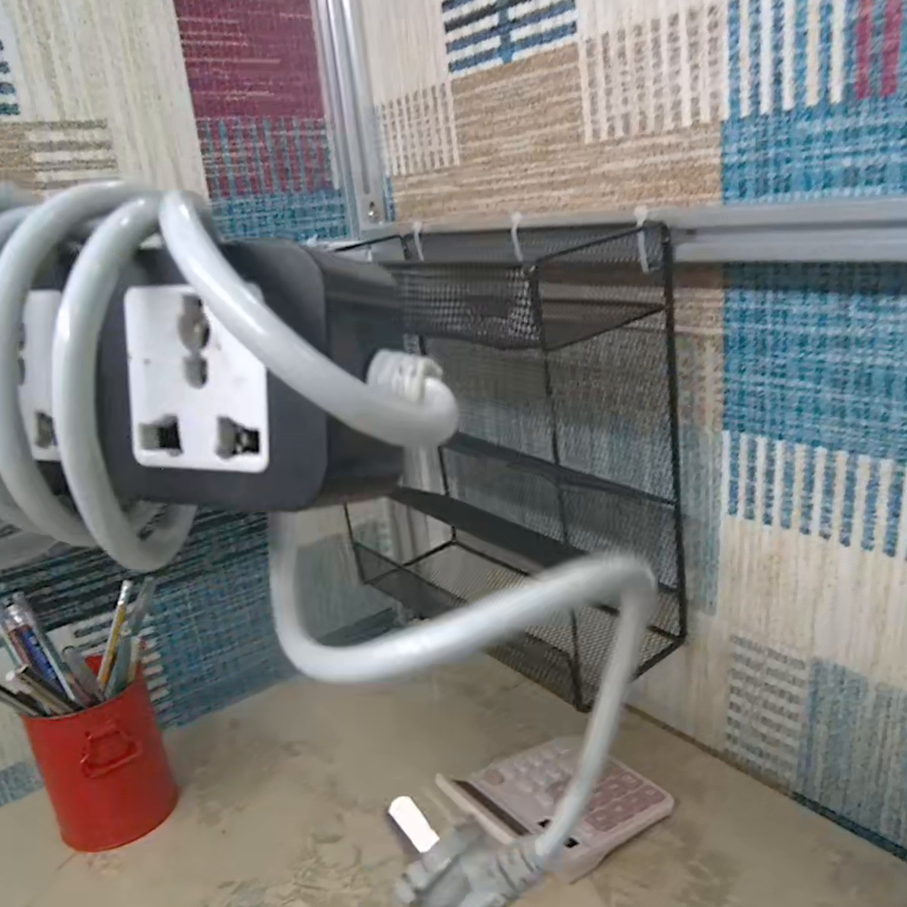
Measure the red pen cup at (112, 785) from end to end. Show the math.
Actual span ~ 11.0 cm
Endpoints: (86, 710), (131, 841)
Span in pixels = sqrt((131 - 86)**2 + (841 - 710)**2) = 139 px
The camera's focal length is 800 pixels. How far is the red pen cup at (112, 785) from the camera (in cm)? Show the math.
Depth = focal length * actual span / span in pixels = 800 * 11.0 / 139 = 63.3 cm
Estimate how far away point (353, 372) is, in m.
0.172
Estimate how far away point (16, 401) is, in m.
0.166
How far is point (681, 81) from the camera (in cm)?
52.3
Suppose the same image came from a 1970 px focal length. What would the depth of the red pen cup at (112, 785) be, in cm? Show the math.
Depth = focal length * actual span / span in pixels = 1970 * 11.0 / 139 = 155.9 cm
